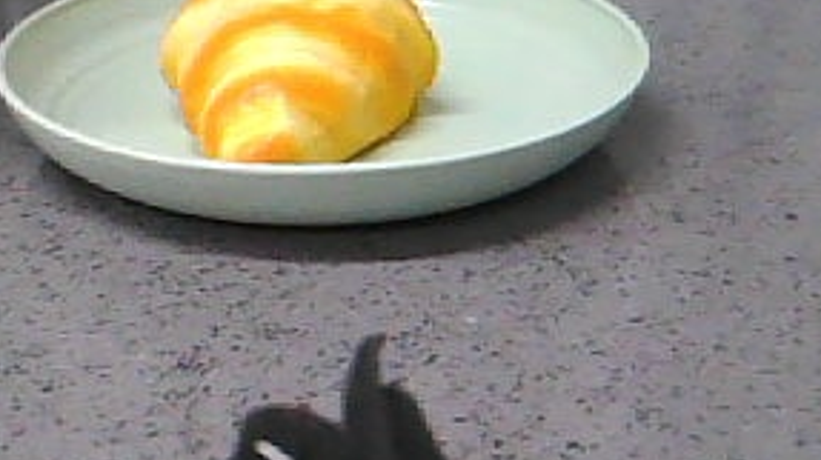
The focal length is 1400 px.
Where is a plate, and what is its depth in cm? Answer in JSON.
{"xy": [542, 64], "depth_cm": 46.0}
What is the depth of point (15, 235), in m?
0.38
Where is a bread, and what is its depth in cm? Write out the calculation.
Location: (301, 55)
Edges: (183, 115), (413, 0)
Span in the image = sqrt((413 - 183)^2 + (115 - 0)^2) = 257 px
True span: about 7.6 cm
Distance from the camera = focal length * true span / span in the image = 1400 * 7.6 / 257 = 41.4 cm
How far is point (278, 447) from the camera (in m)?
0.10
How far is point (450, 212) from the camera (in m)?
0.38
